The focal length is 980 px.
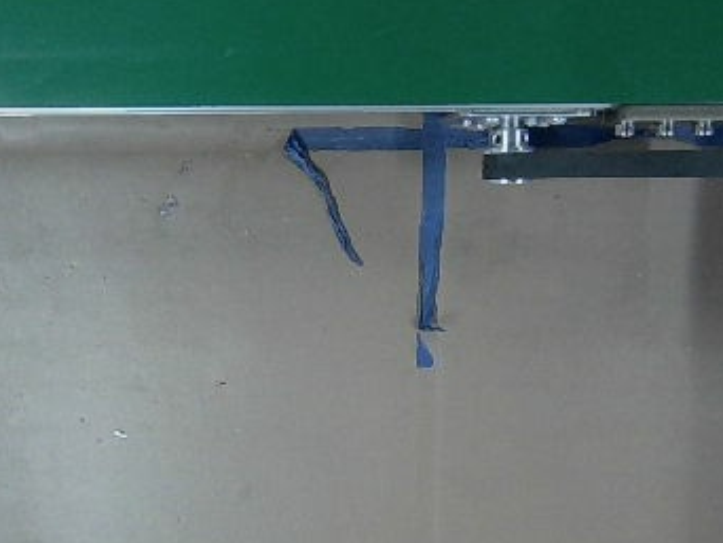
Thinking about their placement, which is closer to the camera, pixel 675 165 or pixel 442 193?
pixel 675 165

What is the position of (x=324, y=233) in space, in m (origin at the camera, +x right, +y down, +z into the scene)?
(-0.017, -0.017, 0.437)

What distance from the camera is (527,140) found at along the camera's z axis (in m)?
0.388

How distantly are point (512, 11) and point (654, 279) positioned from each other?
0.147 meters

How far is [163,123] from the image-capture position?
42.8cm

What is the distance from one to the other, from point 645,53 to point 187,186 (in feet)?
0.634

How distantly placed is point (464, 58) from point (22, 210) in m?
0.204

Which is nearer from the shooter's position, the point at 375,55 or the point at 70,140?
the point at 375,55

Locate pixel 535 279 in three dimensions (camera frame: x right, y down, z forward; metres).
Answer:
(0.077, 0.004, 0.444)

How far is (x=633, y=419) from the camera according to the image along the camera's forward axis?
453 mm

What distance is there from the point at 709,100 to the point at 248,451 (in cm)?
23.9

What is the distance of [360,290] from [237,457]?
95 millimetres

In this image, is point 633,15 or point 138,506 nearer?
point 633,15

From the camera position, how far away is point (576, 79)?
0.368 metres

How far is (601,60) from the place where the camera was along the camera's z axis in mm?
368

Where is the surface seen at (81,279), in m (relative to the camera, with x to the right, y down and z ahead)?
(-0.126, 0.004, 0.433)

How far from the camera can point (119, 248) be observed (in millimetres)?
433

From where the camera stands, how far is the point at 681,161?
37.9 centimetres

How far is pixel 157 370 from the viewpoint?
43.9cm

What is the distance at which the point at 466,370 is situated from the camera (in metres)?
0.447

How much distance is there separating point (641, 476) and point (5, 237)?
0.307 metres
